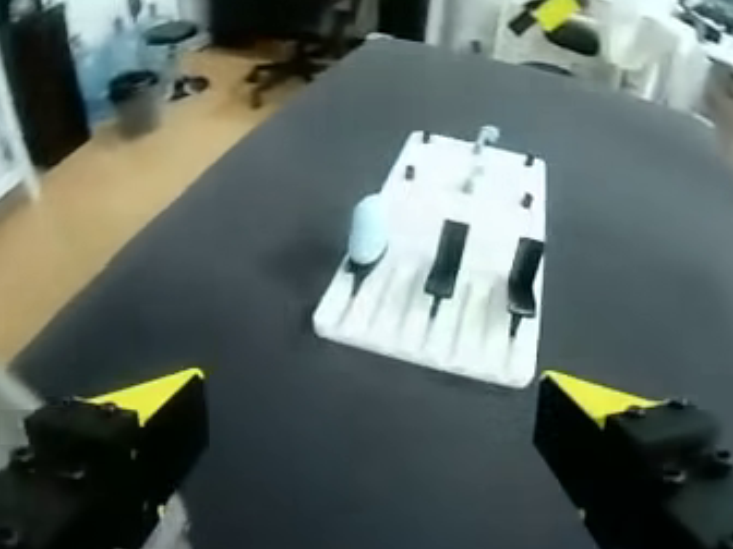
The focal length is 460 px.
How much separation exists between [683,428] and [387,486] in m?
0.196

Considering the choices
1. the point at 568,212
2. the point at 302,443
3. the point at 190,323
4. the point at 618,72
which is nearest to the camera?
the point at 302,443

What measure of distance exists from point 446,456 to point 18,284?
5.178ft

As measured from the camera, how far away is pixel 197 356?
294 mm

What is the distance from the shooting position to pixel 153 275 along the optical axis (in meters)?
0.343

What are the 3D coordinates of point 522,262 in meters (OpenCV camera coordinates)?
(0.117, -0.007, 0.332)

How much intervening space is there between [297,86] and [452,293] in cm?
212.7

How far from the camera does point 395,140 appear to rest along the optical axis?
0.509 m

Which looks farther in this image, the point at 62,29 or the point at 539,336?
the point at 62,29

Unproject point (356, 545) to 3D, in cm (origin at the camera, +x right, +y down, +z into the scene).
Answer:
(-0.5, 14.6, 21.4)

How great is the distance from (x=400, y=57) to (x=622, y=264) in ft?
1.733

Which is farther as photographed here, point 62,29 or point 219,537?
point 62,29

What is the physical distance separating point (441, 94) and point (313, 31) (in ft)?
4.702

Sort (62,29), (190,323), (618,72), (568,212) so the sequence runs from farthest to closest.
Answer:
1. (62,29)
2. (618,72)
3. (568,212)
4. (190,323)

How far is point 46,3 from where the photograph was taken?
4.362 feet

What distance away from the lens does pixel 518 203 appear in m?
0.427

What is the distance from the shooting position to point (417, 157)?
47.4cm

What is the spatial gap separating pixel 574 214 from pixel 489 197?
0.092 metres

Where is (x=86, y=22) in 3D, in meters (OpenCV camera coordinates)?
(-1.396, -1.178, 1.689)

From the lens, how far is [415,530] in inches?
8.70

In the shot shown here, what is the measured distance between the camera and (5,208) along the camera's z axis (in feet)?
4.931

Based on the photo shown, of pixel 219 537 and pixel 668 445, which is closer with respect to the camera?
pixel 668 445

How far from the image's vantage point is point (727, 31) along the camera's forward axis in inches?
48.03
